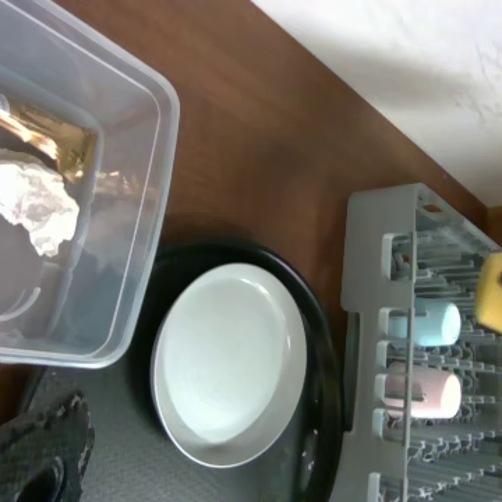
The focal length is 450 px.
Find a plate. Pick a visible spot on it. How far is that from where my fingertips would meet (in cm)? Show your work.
Where the fingertips would meet: at (310, 412), depth ~ 9.5 cm
Plate: at (232, 350), depth ~ 44.8 cm
Ahead = object depth - fingertip depth = 44.8 - 9.5 = 35.3 cm
Right of the fingertips ~ -8.1 cm
Down from the fingertips ~ 6.4 cm
Straight-line distance = sqrt(ahead**2 + right**2 + down**2) = sqrt(35.3**2 + (-8.1)**2 + 6.4**2) = 36.8 cm
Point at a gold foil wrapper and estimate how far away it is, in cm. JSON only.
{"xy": [64, 141], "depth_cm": 31.4}
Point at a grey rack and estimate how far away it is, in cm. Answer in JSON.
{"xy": [442, 460], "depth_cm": 67.4}
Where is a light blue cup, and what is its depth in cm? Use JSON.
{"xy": [439, 320], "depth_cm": 59.4}
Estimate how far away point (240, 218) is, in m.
0.480
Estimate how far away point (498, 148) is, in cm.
82.0
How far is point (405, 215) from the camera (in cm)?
58.3
